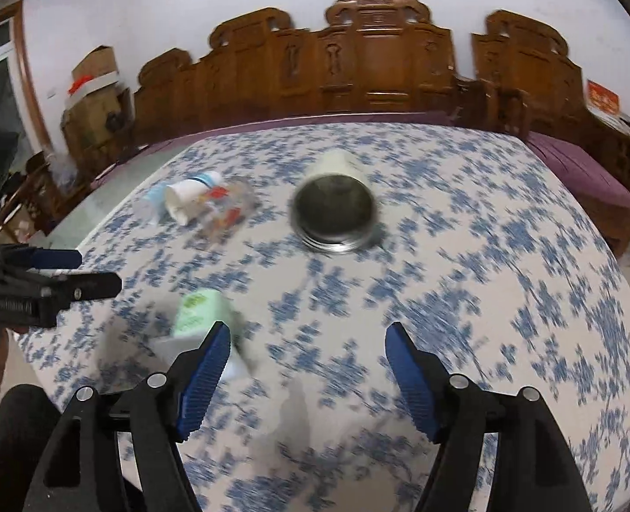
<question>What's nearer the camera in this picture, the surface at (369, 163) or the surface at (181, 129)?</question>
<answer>The surface at (369, 163).</answer>
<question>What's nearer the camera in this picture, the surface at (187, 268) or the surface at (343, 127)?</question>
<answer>The surface at (187, 268).</answer>
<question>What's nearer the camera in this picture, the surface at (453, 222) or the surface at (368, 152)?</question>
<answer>The surface at (453, 222).</answer>
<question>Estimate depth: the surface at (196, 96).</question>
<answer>Approx. 135.4cm.</answer>
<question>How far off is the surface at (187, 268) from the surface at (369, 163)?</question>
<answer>Approx. 34.3cm.</answer>
